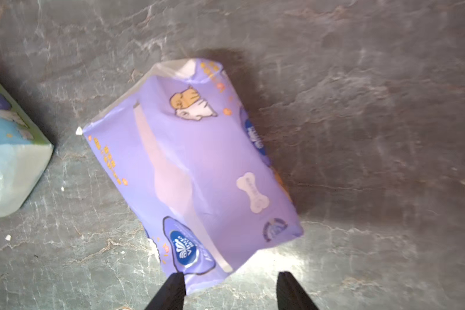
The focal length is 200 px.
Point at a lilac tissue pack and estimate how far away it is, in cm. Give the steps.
Pixel: (175, 142)
Edges: (140, 79), (245, 261)
Size in the image = sqrt((245 - 140)**2 + (261 - 79)**2) = 210 px
Real size ~ 12.8 cm
Distance from the camera = focal length * real size / size in the image = 200 * 12.8 / 210 = 12.2 cm
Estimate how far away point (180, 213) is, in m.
0.117
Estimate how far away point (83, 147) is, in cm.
21.0
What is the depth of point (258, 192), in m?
0.114
